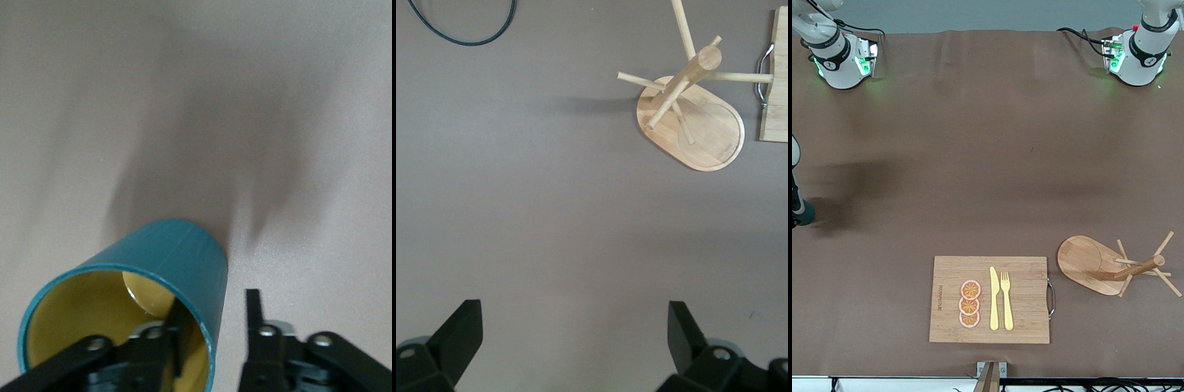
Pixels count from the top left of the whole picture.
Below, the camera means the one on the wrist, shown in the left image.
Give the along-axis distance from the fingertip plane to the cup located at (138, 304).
Around 4.5 cm to go.
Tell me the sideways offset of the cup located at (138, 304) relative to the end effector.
It comes to 5.5 cm to the left.
